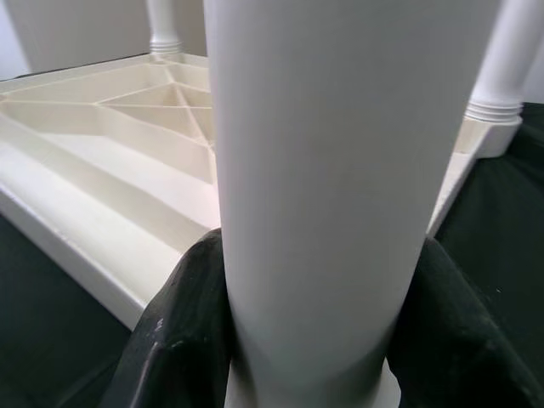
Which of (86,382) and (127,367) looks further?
(86,382)

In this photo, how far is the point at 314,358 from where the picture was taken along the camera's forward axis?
0.059 m

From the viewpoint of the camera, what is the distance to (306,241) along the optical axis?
0.052m

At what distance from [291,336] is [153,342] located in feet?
0.074

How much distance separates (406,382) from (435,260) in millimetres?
24

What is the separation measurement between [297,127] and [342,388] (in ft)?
0.161

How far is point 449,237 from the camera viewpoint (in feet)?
0.717

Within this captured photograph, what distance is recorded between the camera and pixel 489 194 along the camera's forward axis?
0.269 metres

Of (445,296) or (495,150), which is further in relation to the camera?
(495,150)

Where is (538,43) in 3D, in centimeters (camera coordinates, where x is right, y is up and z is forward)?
(20.6, 12.0, 26.5)

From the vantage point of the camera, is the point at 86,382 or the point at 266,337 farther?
the point at 86,382

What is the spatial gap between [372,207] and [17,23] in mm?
609

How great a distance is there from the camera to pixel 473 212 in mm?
246

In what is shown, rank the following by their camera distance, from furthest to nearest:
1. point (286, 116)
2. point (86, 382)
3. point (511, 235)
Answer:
point (511, 235) → point (86, 382) → point (286, 116)

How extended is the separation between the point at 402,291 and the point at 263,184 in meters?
0.032

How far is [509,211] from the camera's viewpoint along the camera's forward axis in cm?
25.3

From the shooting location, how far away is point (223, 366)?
6.2 cm

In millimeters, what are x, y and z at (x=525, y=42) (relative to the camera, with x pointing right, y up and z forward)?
(199, 123, 268)

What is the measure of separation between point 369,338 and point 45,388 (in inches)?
5.39

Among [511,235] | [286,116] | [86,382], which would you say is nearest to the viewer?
[286,116]

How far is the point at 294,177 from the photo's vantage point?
5.0 cm

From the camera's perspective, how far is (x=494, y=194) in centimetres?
26.9

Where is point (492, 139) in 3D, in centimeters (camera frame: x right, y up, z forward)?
(18.8, 5.0, 29.1)
